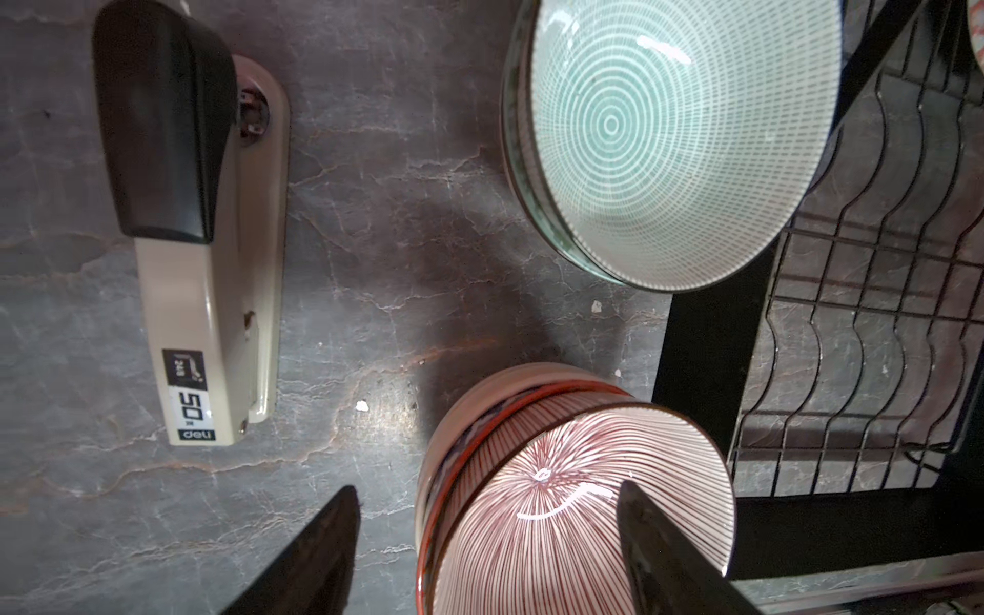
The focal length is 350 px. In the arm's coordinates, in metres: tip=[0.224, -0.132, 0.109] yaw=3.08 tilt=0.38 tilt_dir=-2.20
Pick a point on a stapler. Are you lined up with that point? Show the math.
Stapler: at (192, 105)
Spot straight below the gripper: (474, 471)
Error right in the image ~ -0.081 m
Error up in the image ~ 0.104 m
Image right, in the arm's axes = (cos(yaw), sin(yaw)) = (cos(3.08), sin(3.08)) = (-0.998, 0.062)
Image up, in the arm's axes = (-sin(yaw), cos(yaw)) = (-0.062, -0.998)
Move = error right * image right + error up * image up = -0.081 * (-0.998, 0.062) + 0.104 * (-0.062, -0.998) = (0.074, -0.109) m
New position = tip + move = (0.224, -0.132) + (0.074, -0.109) = (0.298, -0.241) m
Distance to move = sqrt(0.074**2 + (-0.109)**2) = 0.132 m
Lined up (within 0.02 m)? 0.132 >= 0.02, so no
